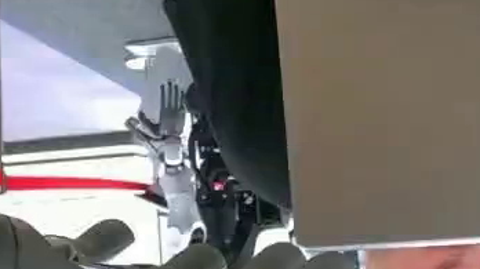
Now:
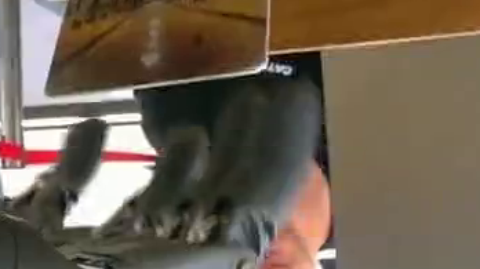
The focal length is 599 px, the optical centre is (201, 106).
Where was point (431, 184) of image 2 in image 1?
[411, 121]
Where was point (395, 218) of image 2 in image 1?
[372, 161]
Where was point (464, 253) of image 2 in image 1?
[452, 194]
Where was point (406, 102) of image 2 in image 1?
[380, 38]
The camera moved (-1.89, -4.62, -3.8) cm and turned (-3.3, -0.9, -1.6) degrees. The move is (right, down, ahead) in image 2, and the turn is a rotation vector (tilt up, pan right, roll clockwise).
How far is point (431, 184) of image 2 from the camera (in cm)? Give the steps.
In image 1: (411, 121)
Lens distortion: small
With the camera's turn undone = (411, 121) rotated by (3.3, 0.9, 1.6) degrees = (422, 93)
Shift in y = 93 - 184 = -91 px
Pixels from centre = 93 - 106 = -13 px
Depth = (focal length · move down - pixels from centre · move ahead) / shift = (599 · (-4.62) - (-13) · (-3.8)) / (-91) = (-2767.38 - 49.4) / (-91) = -2816.78 / (-91) = 31.0 cm
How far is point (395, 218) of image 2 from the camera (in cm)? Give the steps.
In image 1: (372, 161)
Lens distortion: small
With the camera's turn undone = (372, 161) rotated by (3.3, 0.9, 1.6) degrees = (380, 131)
Shift in y = 131 - 218 = -87 px
Pixels from centre = 131 - 106 = 25 px
Depth = (focal length · move down - pixels from centre · move ahead) / shift = (599 · (-4.62) - 25 · (-3.8)) / (-87) = (-2767.38 - (-95)) / (-87) = -2672.38 / (-87) = 30.7 cm
